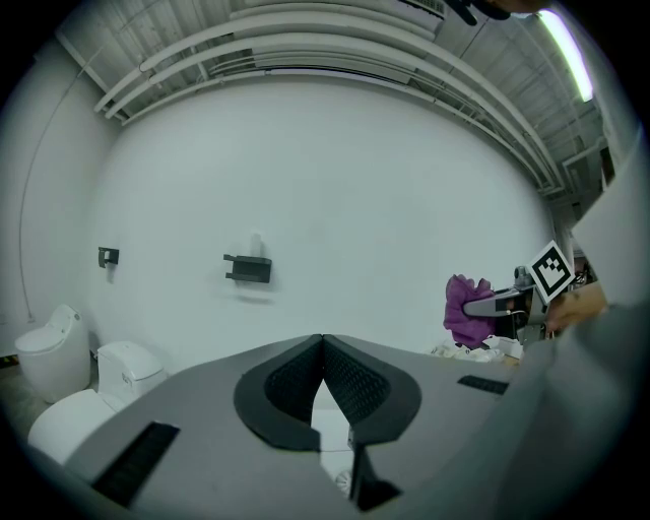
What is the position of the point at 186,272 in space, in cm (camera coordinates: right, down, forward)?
(-63.2, 5.7, 56.2)

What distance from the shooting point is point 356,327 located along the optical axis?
60.6 centimetres

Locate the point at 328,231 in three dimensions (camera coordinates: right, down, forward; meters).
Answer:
(0.018, -0.123, 0.634)

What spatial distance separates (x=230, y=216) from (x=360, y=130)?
83.6 centimetres

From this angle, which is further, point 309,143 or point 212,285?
point 309,143

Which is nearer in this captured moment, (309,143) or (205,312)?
(205,312)

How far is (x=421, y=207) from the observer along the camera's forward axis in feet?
2.26

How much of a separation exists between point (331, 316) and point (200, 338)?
607 mm

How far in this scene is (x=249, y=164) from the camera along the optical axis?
0.63 m

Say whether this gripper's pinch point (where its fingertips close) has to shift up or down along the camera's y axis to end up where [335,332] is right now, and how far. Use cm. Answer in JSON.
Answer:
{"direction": "down", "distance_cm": 24.6}

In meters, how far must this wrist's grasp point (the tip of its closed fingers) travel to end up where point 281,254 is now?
0.54

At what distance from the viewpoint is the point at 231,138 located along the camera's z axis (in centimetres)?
64.1

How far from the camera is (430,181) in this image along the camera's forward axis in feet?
2.35

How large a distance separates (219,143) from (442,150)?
1402mm

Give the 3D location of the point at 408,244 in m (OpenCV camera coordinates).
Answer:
(0.394, -0.075, 0.661)

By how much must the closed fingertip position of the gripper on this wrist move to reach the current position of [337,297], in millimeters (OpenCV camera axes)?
(46, 97, 502)

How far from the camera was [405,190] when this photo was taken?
2.263ft

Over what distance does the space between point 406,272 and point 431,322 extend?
293 mm

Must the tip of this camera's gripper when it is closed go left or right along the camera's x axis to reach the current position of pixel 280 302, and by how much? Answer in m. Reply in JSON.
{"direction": "left", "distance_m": 0.183}

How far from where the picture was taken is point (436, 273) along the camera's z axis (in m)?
0.66

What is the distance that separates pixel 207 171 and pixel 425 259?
1.18m

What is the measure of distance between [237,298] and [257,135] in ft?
2.74

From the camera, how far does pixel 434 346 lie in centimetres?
62.5

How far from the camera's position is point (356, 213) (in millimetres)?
652
